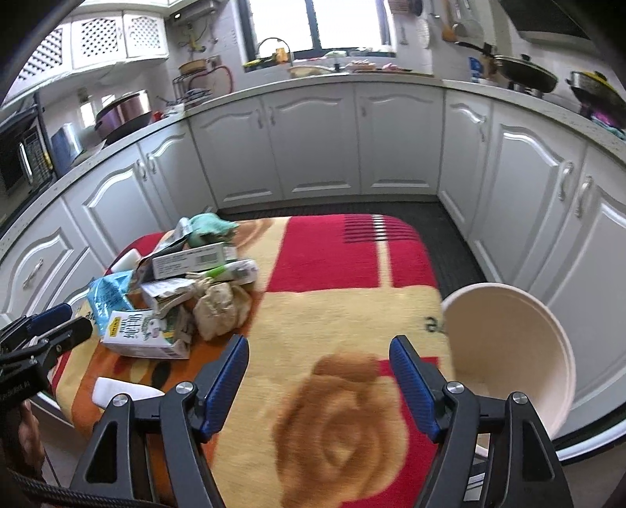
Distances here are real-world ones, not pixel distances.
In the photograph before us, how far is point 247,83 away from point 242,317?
1800mm

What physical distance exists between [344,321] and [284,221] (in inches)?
7.93

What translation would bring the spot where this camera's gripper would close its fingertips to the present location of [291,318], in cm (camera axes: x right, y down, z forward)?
(-2.4, 0.4, 10.8)

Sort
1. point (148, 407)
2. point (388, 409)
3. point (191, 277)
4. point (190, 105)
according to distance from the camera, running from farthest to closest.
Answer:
point (190, 105), point (191, 277), point (388, 409), point (148, 407)

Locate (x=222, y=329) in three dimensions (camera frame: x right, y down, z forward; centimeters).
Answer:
(-9.0, 5.0, 21.9)

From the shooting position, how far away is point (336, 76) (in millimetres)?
840

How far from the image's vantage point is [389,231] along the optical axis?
0.314m

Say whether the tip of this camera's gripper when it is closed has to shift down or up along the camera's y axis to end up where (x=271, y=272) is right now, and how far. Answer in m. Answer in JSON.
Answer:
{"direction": "up", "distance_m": 0.043}

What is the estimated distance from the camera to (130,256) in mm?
322

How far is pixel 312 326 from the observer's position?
226 mm

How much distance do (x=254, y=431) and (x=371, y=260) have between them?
21.8 centimetres

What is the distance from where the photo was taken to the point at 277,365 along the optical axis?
20.3 centimetres

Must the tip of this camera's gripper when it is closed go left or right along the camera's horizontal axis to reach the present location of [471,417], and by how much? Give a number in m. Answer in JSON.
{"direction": "right", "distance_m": 0.048}

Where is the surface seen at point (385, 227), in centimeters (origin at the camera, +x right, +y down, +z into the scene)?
(9.8, -6.9, 32.0)

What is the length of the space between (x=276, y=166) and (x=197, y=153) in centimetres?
48.9

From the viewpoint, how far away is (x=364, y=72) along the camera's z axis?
33.47 inches

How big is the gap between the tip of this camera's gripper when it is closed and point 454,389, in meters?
0.077

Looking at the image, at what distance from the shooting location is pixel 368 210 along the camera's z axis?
1.301m

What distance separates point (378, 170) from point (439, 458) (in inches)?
53.47

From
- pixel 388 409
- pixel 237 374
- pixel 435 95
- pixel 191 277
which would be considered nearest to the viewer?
pixel 237 374

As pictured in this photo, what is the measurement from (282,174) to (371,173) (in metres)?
0.493

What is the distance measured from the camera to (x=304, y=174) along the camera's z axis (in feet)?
4.157

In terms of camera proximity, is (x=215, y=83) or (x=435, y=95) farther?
(x=215, y=83)

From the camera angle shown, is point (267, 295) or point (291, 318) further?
point (267, 295)

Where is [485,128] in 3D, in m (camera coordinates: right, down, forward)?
(0.625, -0.548, 0.594)

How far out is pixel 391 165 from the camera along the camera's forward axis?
3.845ft

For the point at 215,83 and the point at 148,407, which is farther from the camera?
the point at 215,83
